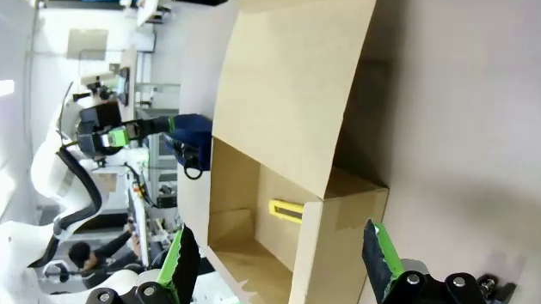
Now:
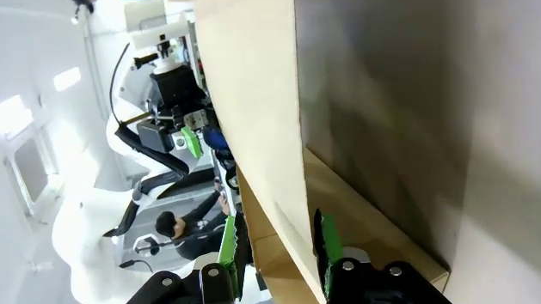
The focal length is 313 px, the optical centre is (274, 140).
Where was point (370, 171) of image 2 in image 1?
hidden
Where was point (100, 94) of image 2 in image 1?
[27, 117]
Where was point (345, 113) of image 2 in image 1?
hidden
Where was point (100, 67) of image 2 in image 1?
[33, 89]
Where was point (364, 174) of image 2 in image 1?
hidden
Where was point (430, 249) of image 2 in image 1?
[375, 180]
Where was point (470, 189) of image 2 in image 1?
[399, 121]
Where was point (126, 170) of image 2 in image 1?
[38, 199]
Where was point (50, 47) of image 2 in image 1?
out of view
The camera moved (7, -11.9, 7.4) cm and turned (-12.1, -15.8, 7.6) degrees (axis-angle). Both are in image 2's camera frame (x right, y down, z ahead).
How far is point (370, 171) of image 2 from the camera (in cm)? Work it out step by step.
In image 1: hidden, so can't triangulate
Estimated depth ≈ 25.4 cm
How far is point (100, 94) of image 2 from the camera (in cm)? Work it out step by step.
In image 1: (27, 117)
Lens distortion: too large to triangulate
Estimated depth ≈ 506.3 cm
